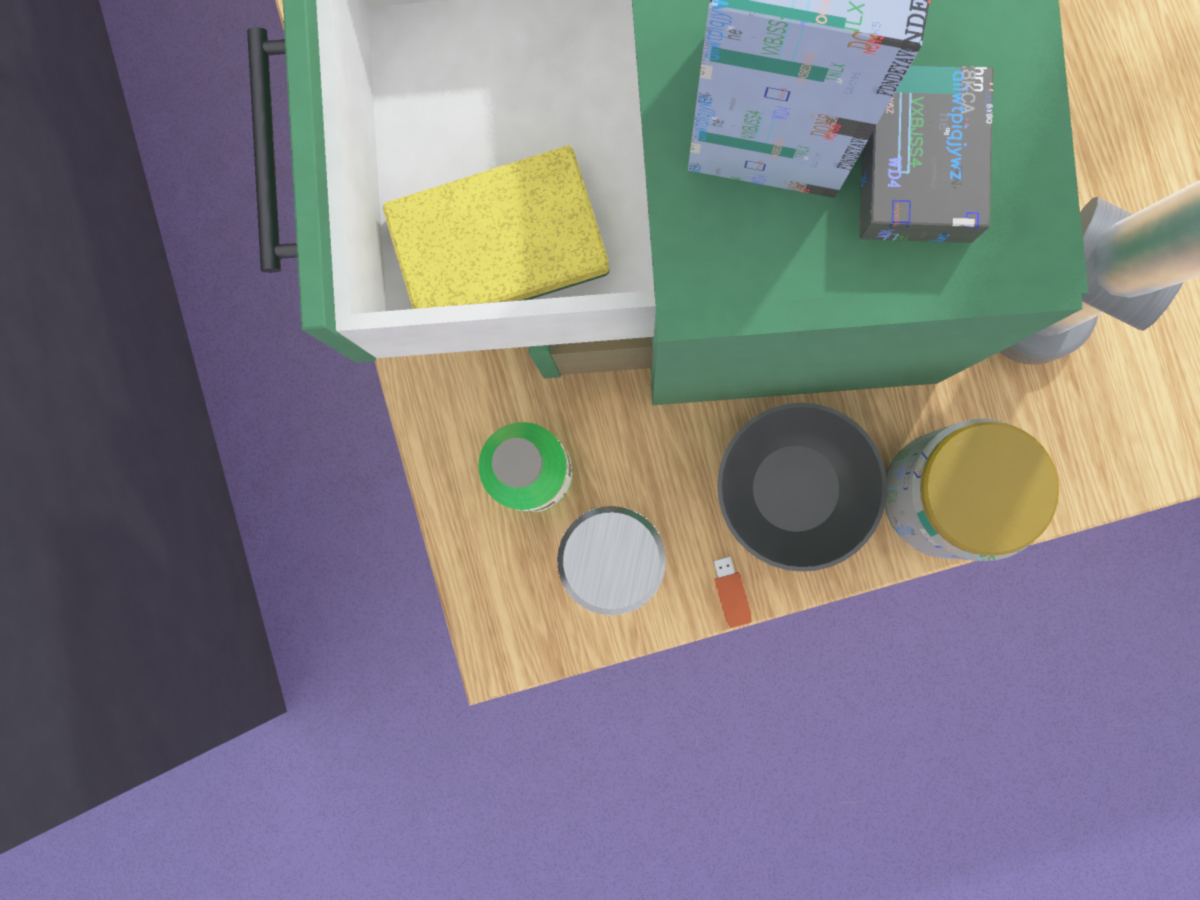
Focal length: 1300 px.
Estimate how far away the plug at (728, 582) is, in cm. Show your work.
Actual size ≈ 4.6 cm
Endpoints: (722, 559), (740, 625)
Size in pixels = √((740 − 722)² + (625 − 559)²) = 68 px
Distance from the camera = focal length × actual size / size in pixels = 1300 × 4.6 / 68 = 87.9 cm
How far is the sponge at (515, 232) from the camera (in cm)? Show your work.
Actual size ≈ 11.3 cm
Endpoints: (401, 268), (591, 209)
Size in pixels = √((591 − 401)² + (268 − 209)²) = 199 px
Distance from the camera = focal length × actual size / size in pixels = 1300 × 11.3 / 199 = 73.8 cm
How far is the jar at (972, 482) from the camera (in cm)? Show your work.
Actual size ≈ 8.4 cm
Endpoints: (972, 419), (972, 559)
Size in pixels = 559 − 419 = 140 px
Distance from the camera = focal length × actual size / size in pixels = 1300 × 8.4 / 140 = 78.0 cm
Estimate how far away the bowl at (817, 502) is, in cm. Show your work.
Actual size ≈ 11.3 cm
Endpoints: (742, 427), (862, 546)
Size in pixels = √((862 − 742)² + (546 − 427)²) = 169 px
Distance from the camera = focal length × actual size / size in pixels = 1300 × 11.3 / 169 = 86.9 cm
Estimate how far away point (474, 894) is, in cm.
161.9
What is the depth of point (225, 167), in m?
1.69
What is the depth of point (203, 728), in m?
1.35
